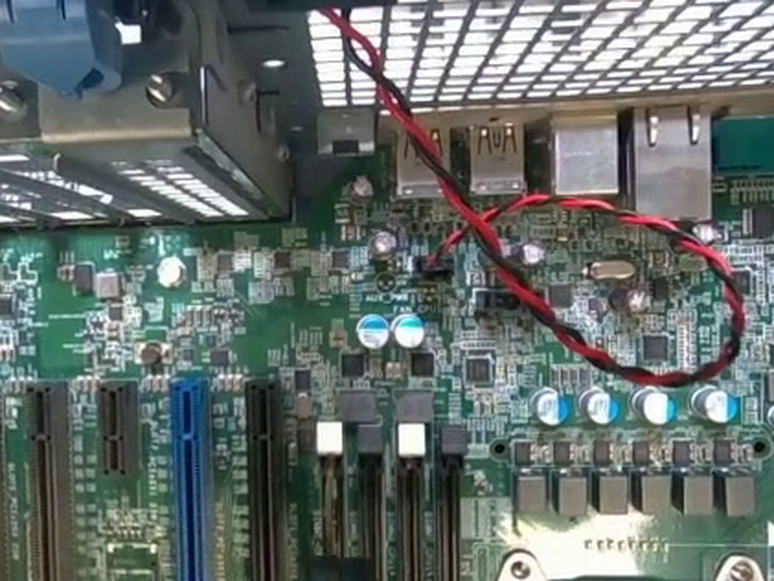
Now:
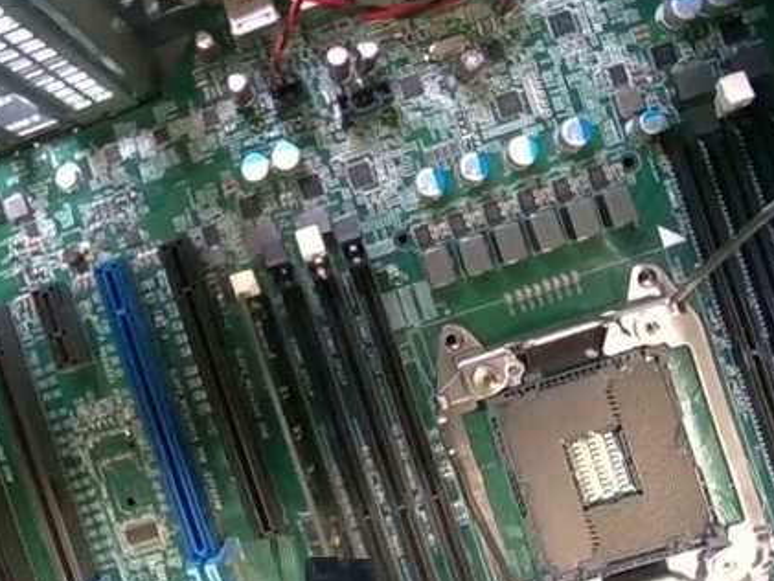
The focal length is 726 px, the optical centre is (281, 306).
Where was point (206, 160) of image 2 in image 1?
[322, 302]
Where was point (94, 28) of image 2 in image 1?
[260, 166]
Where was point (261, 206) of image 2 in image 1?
[364, 368]
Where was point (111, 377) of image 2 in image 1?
[153, 490]
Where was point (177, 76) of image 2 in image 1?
[318, 204]
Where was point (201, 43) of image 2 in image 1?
[358, 188]
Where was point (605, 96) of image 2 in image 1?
[758, 372]
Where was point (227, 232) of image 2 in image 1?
[320, 382]
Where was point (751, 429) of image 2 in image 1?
out of view
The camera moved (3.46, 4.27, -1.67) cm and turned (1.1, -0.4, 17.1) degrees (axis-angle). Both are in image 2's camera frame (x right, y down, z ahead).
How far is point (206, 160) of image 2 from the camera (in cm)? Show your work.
In image 1: (322, 302)
Lens distortion: small
Without the rotation = (322, 302) rotated by (-1.1, 0.4, -17.1) degrees = (326, 303)
Disparity in y = 303 − 160 = 143 px
Pixels from centre = 303 − 306 = -3 px
Depth = (focal length × move down − pixels from centre × move ahead) ÷ disparity = (726 × 4.27 − (-3) × (-1.67)) ÷ 143 = (3100.02 − 5.01) ÷ 143 = 3095.01 ÷ 143 = 21.6 cm
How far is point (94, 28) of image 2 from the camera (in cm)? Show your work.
In image 1: (260, 166)
Lens distortion: small
Without the rotation = (260, 166) rotated by (-1.1, 0.4, -17.1) degrees = (227, 192)
Disparity in y = 192 − 28 = 164 px
Pixels from centre = 192 − 306 = -114 px
Depth = (focal length × move down − pixels from centre × move ahead) ÷ disparity = (726 × 4.27 − (-114) × (-1.67)) ÷ 164 = (3100.02 − 190.38) ÷ 164 = 2909.64 ÷ 164 = 17.7 cm
